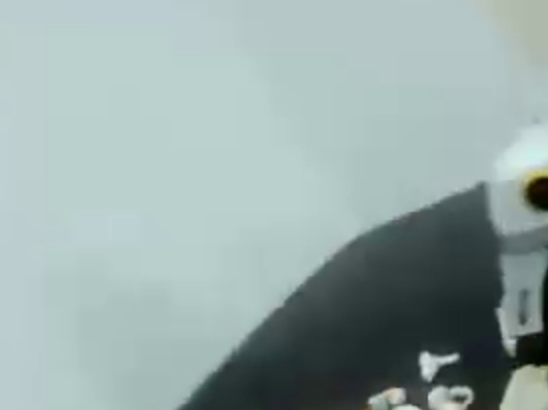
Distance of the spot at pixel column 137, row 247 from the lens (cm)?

65.9 cm

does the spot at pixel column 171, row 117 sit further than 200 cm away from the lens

No

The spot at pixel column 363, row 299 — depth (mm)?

532 mm

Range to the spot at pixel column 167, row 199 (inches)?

28.1 in

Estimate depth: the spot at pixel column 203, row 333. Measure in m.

0.675 m

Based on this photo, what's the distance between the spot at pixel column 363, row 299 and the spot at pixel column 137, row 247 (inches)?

14.5 in

